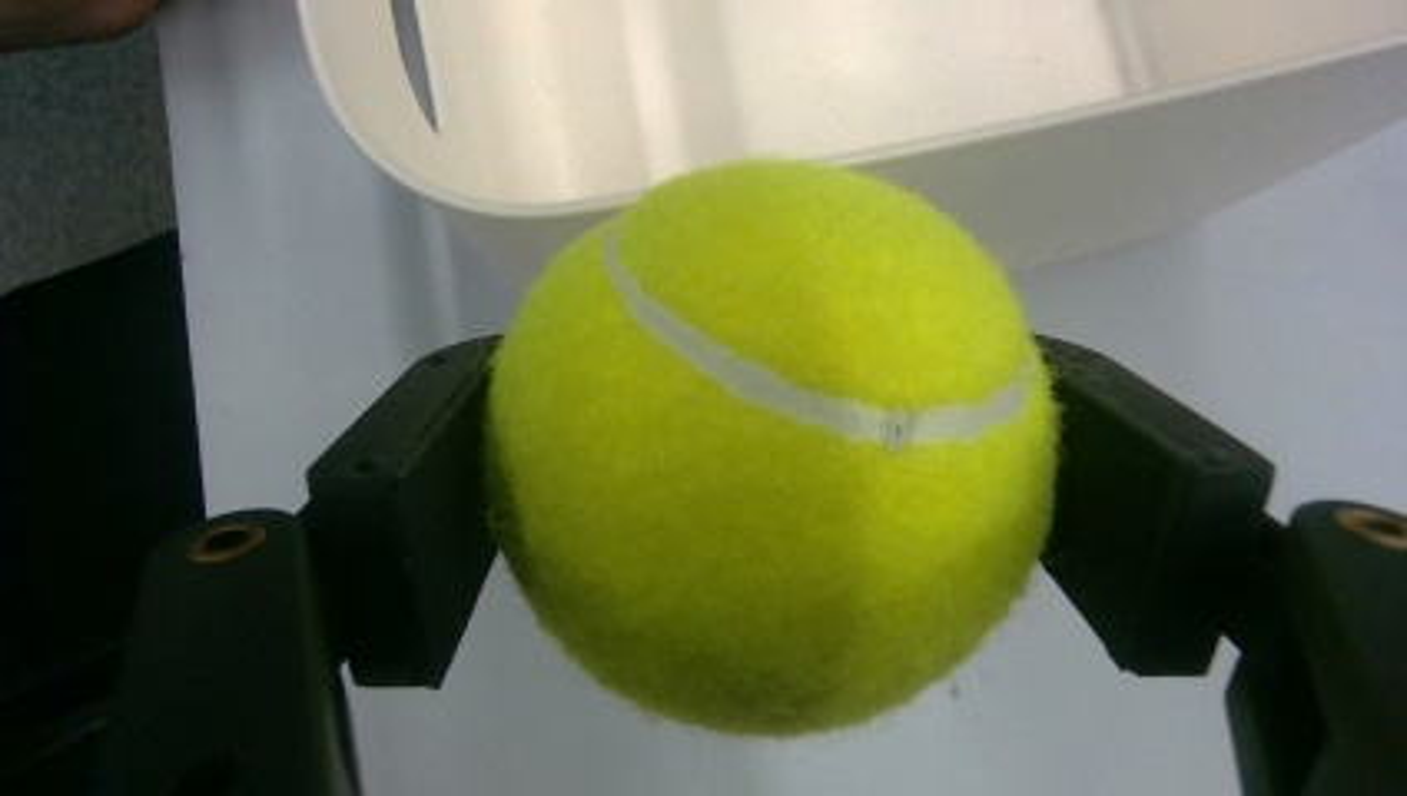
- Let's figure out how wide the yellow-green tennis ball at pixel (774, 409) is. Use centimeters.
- I'd say 6.3 centimeters.
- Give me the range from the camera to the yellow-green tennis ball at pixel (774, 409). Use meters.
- That's 0.067 meters.
